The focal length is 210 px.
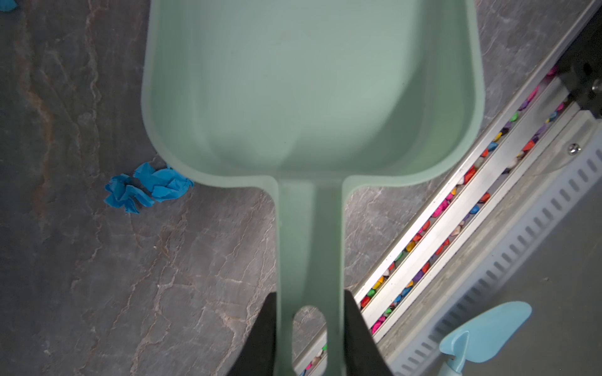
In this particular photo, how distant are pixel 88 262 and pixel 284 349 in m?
0.190

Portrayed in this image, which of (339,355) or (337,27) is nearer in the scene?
(339,355)

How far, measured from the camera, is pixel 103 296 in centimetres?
17.4

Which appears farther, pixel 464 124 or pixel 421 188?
pixel 421 188

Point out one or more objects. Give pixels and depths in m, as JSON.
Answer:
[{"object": "light blue scoop", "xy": [485, 328], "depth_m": 0.212}, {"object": "pale green dustpan", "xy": [309, 91], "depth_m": 0.114}]

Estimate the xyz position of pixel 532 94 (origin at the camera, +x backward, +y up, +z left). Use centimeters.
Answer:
(-17.9, 7.2, -19.3)

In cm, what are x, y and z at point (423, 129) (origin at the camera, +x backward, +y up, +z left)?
(-11.0, 2.7, -6.2)

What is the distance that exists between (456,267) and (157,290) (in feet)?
0.911

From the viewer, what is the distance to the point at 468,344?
0.223 metres

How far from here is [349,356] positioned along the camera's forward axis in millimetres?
61

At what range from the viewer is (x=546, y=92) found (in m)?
0.181

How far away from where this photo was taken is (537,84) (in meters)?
0.176

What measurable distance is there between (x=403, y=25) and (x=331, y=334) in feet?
0.458

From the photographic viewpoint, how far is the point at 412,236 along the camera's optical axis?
0.199 metres

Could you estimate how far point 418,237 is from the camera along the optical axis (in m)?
0.204

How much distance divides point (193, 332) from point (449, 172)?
266mm

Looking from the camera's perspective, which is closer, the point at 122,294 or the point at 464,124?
the point at 464,124

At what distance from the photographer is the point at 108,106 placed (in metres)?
0.141
